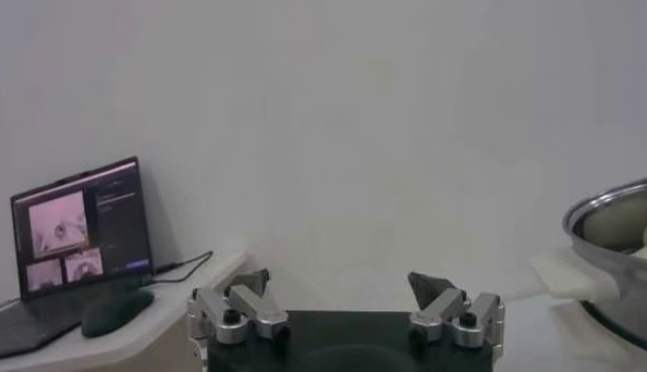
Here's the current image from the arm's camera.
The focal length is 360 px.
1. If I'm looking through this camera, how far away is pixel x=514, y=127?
approximately 60.5 cm
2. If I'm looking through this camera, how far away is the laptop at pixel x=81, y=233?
approximately 74.6 cm
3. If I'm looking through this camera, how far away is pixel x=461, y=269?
approximately 64.4 cm
